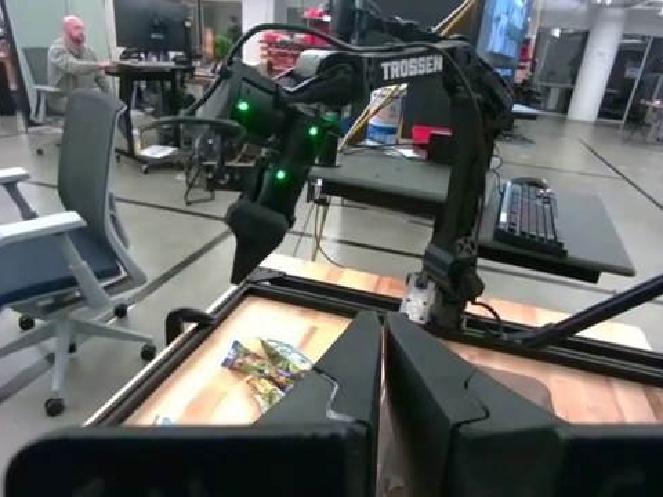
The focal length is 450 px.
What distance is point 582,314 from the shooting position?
26.69 inches

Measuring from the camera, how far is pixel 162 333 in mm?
2065

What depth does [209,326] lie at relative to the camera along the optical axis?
28.25 inches

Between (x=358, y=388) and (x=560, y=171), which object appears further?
(x=560, y=171)

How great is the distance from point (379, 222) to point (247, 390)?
9.927 ft

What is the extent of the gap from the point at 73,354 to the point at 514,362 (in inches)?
72.73

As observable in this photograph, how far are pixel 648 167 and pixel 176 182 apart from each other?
5420 mm

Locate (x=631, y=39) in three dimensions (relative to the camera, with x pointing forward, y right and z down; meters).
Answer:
(5.101, 3.500, -2.440)

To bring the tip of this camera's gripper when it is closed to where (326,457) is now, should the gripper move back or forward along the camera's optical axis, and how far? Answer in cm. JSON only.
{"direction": "back", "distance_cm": 7.5}

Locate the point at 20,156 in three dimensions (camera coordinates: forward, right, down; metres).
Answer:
(4.254, -2.941, -0.868)

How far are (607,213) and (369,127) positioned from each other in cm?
72.0

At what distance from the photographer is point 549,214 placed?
110.0 centimetres

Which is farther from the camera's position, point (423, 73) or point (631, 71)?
point (631, 71)

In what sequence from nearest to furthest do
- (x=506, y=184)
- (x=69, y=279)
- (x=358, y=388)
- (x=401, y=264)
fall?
(x=358, y=388)
(x=506, y=184)
(x=69, y=279)
(x=401, y=264)

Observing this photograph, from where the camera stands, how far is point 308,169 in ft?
1.657

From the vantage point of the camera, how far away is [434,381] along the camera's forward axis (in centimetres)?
6.9

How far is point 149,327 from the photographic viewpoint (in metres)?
2.093

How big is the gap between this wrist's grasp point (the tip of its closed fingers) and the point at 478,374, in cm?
3.9

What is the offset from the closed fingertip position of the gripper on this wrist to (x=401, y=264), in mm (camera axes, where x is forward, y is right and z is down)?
(2821, 446, 84)

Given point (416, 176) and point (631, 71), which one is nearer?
point (416, 176)

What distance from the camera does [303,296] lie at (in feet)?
2.705

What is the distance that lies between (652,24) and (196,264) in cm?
567.8

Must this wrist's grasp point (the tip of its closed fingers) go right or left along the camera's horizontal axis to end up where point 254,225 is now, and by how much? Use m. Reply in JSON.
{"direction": "left", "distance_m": 0.089}

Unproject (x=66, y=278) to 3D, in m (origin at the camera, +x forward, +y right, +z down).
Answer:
(1.530, -0.900, 0.101)

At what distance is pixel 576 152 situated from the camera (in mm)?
5252

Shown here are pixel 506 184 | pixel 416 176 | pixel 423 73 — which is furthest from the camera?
pixel 506 184

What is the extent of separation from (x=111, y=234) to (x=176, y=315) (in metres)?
1.066
